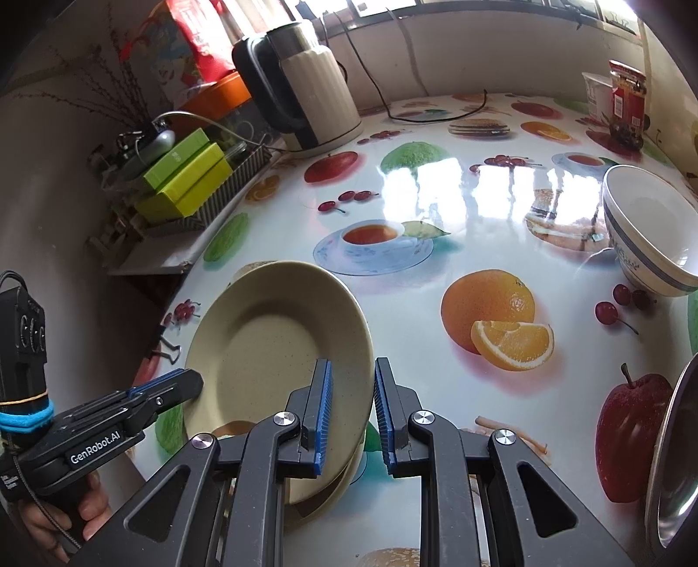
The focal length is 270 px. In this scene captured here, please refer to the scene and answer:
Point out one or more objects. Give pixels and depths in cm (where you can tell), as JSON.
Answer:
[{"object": "electric kettle", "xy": [309, 92], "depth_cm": 31.6}, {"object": "red jar", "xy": [625, 105]}, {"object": "steel bowl", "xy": [671, 459]}]

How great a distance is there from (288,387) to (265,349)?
3.1 centimetres

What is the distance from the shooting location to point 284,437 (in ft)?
0.242

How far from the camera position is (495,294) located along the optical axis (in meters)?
0.161

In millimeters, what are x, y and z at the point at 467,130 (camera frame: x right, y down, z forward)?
(168, -236, 301)

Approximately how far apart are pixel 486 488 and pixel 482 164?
0.295m

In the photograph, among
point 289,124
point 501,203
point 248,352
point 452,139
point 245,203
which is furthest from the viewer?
point 245,203

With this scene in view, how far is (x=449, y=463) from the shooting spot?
0.057m

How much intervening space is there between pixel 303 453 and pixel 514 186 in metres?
0.272

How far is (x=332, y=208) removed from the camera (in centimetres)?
28.5

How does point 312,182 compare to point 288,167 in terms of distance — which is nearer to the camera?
point 312,182

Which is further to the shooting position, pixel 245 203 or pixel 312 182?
pixel 245 203

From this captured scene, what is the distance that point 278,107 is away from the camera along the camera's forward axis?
28.6 cm

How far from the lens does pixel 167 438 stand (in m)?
0.190

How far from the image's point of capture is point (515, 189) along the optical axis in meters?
0.207

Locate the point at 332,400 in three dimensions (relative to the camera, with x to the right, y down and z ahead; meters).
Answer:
(-0.008, 0.048, 0.118)

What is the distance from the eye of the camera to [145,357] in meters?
0.276

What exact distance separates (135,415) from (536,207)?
325 millimetres
